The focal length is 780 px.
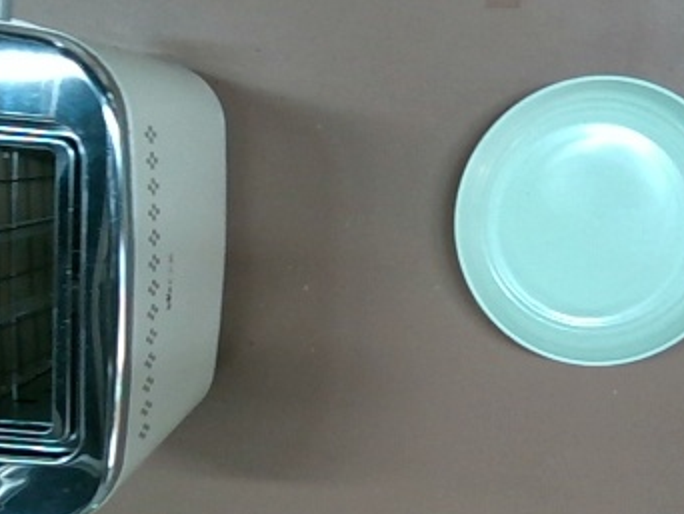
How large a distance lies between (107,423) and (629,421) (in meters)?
0.357

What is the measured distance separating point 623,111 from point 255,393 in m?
0.330

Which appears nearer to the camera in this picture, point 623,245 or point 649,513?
point 623,245

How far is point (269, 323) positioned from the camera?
57.3 centimetres

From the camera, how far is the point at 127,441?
0.418 m

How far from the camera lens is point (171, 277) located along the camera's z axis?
447 mm

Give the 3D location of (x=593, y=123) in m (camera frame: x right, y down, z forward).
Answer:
(0.171, -0.092, 0.510)

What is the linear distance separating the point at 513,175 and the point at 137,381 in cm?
27.2

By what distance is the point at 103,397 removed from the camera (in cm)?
40.4

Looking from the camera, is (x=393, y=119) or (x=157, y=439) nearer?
(x=157, y=439)

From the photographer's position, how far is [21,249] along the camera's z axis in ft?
1.381

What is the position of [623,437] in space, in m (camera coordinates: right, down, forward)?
(0.207, 0.134, 0.551)

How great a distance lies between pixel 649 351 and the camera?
20.49 inches

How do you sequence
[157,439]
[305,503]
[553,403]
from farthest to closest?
[305,503]
[553,403]
[157,439]

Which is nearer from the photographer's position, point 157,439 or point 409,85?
point 157,439

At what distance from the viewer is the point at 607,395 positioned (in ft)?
1.797

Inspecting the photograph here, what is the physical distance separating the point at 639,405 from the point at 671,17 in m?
0.278

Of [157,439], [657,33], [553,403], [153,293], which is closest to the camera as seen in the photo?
[153,293]

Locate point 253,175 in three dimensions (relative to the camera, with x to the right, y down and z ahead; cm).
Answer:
(-6.0, -5.8, 55.9)

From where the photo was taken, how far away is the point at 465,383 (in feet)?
1.839

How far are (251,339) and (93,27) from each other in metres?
0.241

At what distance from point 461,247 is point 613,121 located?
0.135 m

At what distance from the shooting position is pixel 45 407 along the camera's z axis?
416 millimetres
